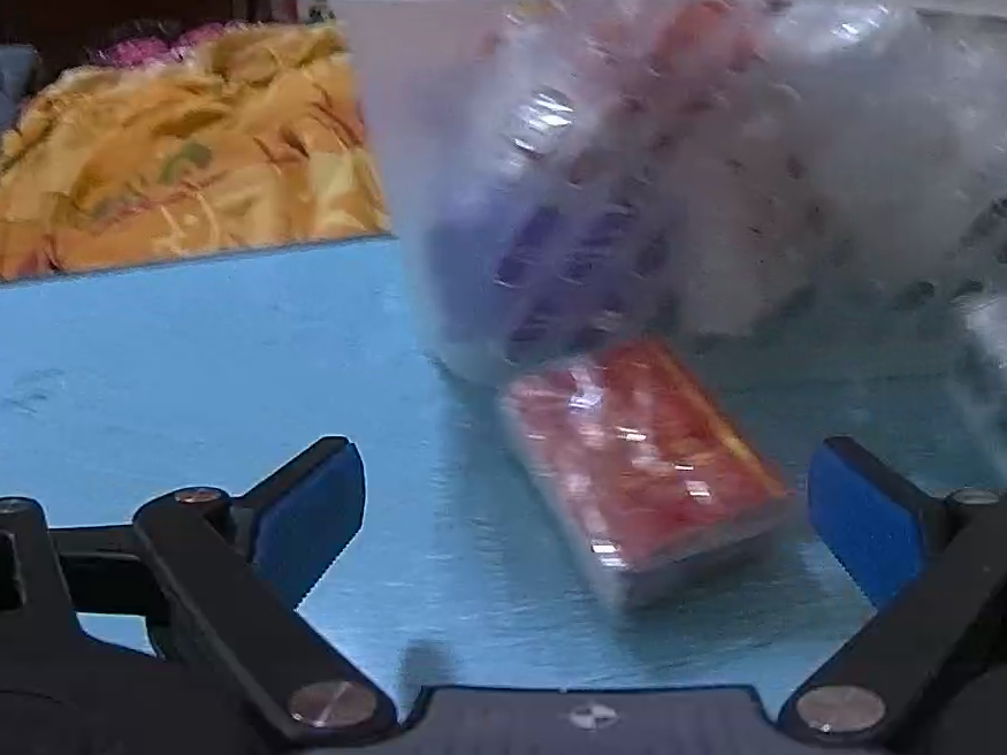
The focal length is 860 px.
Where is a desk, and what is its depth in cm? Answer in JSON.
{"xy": [126, 383], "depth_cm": 22.3}
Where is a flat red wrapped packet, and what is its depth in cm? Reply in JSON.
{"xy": [643, 464], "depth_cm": 17.4}
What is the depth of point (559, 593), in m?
0.175
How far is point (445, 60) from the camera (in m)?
0.164
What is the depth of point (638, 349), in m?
0.203
